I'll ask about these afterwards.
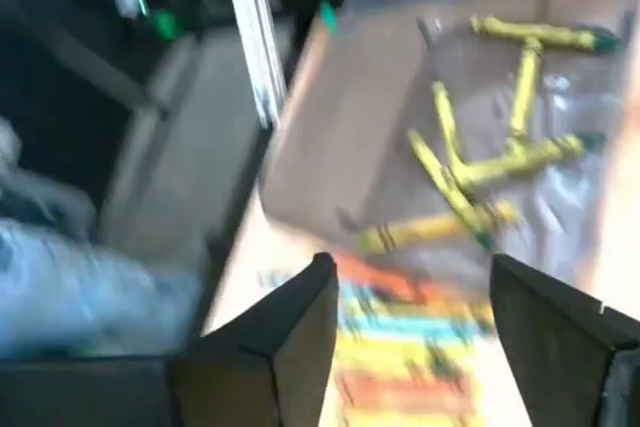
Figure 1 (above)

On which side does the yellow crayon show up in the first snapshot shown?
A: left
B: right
B

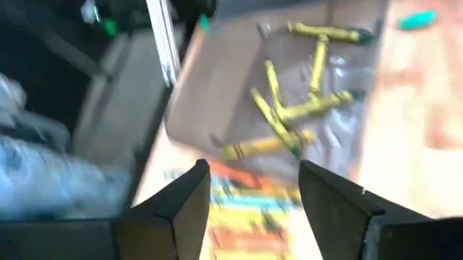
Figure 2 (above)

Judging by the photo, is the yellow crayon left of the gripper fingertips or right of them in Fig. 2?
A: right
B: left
A

